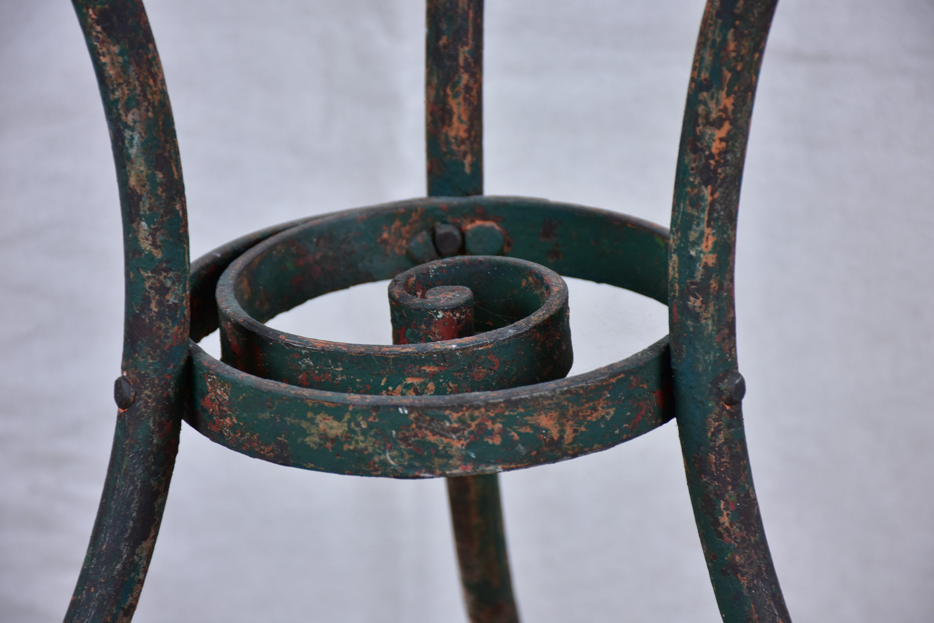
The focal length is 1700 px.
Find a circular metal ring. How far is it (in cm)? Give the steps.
Position in the image: (440, 417)
Edges: (193, 383), (664, 301)
Span in pixels = √((664 − 193)² + (383 − 301)²) = 478 px
Physical span ≈ 19.5 cm
Depth = focal length × physical span / span in pixels = 1700 × 19.5 / 478 = 69.4 cm
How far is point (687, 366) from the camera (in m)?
0.695
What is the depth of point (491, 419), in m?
0.675
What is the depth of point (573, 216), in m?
0.862
